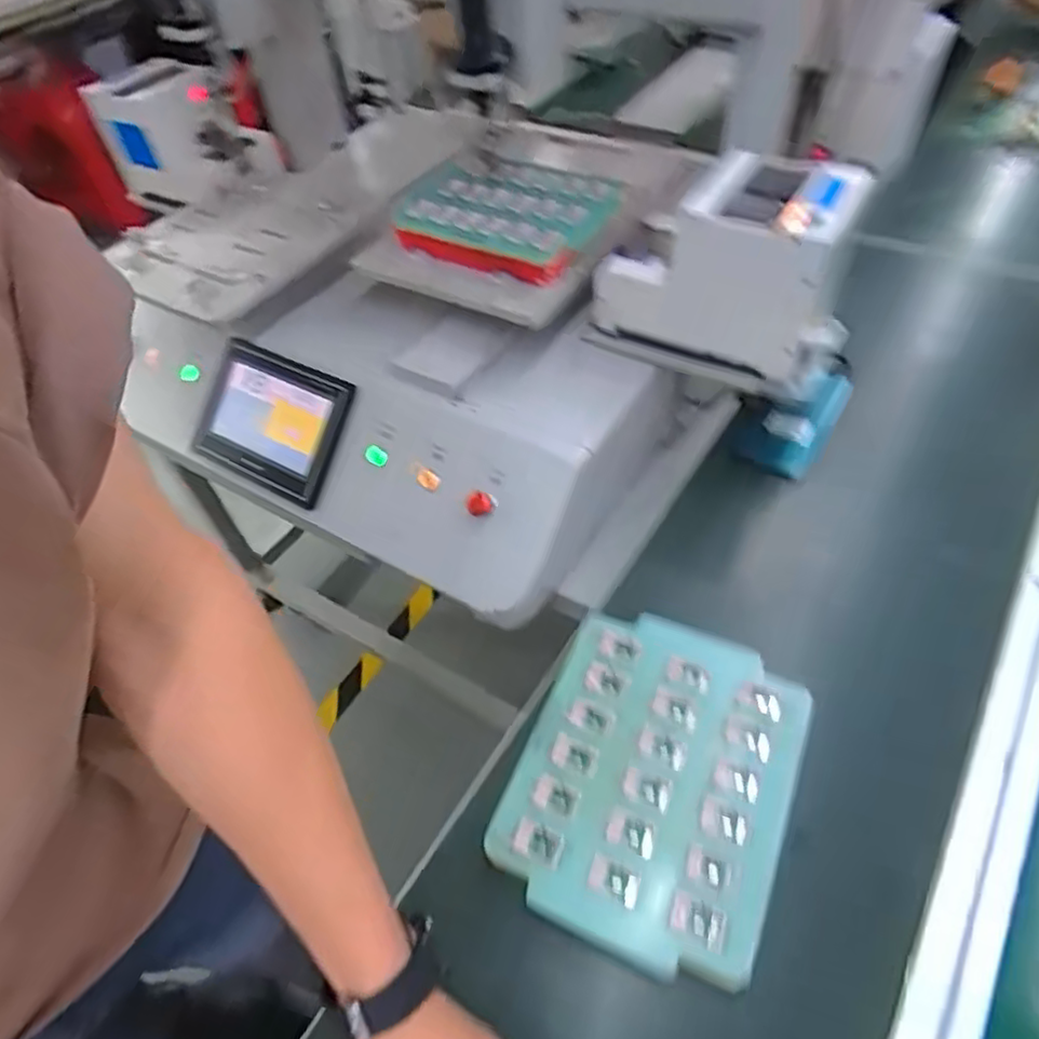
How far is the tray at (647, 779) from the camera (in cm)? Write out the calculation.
Edges: (712, 636), (600, 948)
Physical size ≈ 23.7 cm
Size in the image = sqrt((712 - 600)^2 + (948 - 636)^2) = 331 px
Focal length ≈ 680 px
Depth = focal length * physical size / size in the image = 680 * 23.7 / 331 = 48.7 cm
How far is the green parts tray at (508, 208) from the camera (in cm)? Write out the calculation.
Edges: (397, 204), (607, 223)
Physical size ≈ 22.8 cm
Size in the image = sqrt((607 - 397)^2 + (223 - 204)^2) = 211 px
Depth = focal length * physical size / size in the image = 680 * 22.8 / 211 = 73.5 cm
